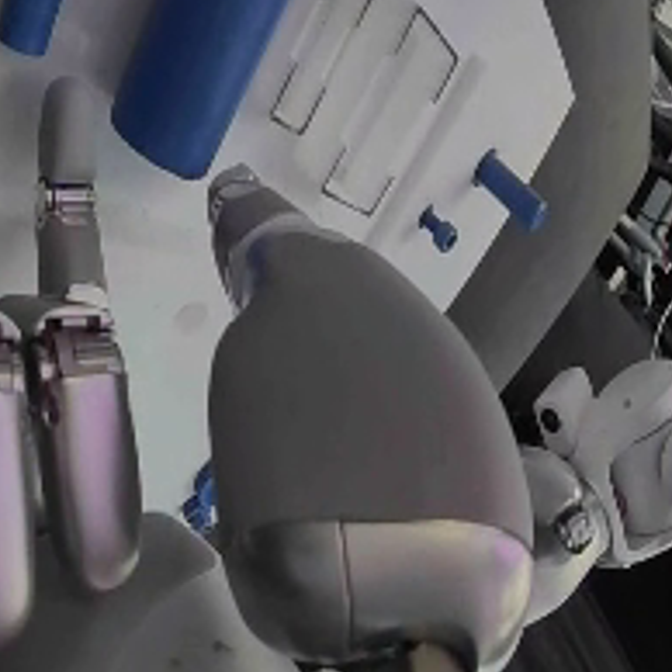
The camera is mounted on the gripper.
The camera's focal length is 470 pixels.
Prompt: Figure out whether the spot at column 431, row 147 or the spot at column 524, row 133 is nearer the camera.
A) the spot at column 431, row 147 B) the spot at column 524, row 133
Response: A

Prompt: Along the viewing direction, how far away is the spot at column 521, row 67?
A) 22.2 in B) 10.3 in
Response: B

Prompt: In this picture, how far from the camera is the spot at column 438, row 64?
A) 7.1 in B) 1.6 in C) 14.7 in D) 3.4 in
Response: A

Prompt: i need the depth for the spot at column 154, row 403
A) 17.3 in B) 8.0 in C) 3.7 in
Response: B

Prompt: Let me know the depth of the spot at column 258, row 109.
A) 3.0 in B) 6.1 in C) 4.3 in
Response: B

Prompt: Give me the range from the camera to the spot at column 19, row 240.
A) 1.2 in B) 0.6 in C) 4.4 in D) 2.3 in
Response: C

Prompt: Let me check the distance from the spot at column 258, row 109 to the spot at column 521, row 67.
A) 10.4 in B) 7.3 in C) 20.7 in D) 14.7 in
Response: B

